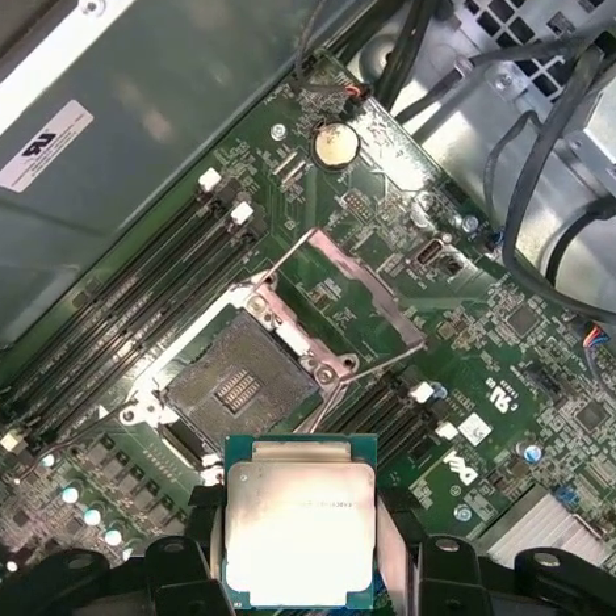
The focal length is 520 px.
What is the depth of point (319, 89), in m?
0.25
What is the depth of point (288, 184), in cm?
24.9
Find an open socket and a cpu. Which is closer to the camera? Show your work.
Open socket: at (241, 385), depth ≈ 25.0 cm
Cpu: at (298, 516), depth ≈ 14.4 cm
Compare the depths: 14.4 < 25.0
Closer: cpu
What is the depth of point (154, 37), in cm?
13.6
